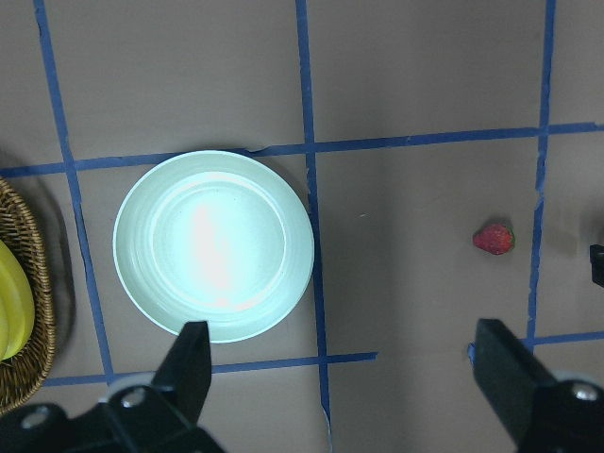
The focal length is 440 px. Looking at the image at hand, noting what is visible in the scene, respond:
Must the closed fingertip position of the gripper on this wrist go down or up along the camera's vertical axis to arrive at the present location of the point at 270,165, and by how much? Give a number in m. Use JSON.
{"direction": "up", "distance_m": 0.098}

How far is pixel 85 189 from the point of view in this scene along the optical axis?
17.34 inches

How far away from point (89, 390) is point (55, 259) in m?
0.155

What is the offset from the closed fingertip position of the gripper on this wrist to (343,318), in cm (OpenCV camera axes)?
(2.5, 6.4, 32.8)

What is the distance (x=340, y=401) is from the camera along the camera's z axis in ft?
1.680

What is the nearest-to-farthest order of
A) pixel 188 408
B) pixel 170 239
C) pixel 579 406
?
pixel 579 406 < pixel 188 408 < pixel 170 239

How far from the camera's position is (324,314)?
0.485m

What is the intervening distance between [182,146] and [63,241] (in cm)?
15.9

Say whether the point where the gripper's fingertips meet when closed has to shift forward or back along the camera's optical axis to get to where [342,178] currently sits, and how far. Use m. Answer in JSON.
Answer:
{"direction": "forward", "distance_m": 0.291}

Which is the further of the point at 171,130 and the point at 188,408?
the point at 171,130

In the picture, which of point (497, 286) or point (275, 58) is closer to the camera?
point (275, 58)

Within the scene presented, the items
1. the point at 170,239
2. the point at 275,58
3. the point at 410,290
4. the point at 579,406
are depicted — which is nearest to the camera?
the point at 579,406

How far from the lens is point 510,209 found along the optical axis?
467 mm

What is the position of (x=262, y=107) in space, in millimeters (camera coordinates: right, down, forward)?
(-46, -115, 429)

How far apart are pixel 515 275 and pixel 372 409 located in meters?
0.224

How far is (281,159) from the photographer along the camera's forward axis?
0.442 meters

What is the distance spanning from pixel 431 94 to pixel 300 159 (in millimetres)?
144

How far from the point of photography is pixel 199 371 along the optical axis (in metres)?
0.131

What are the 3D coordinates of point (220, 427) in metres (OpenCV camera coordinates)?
(-0.104, 0.236, 0.513)

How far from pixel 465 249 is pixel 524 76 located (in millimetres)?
183

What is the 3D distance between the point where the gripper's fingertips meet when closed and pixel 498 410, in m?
0.056

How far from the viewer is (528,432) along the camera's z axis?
8.6 centimetres

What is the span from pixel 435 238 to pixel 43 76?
0.417 m

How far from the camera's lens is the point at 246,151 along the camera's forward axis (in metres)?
0.439

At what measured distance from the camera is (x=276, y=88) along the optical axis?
42.6 cm

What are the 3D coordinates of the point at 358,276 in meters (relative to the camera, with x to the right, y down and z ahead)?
(0.052, 0.056, 0.476)

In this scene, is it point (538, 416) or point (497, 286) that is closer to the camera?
point (538, 416)
